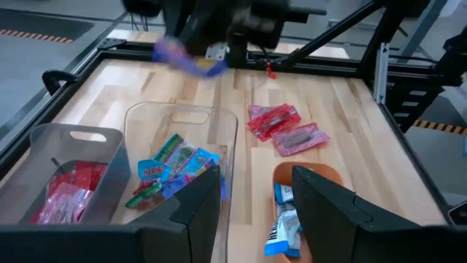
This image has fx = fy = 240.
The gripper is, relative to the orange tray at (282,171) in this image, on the left.
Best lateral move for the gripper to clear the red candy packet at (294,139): left.
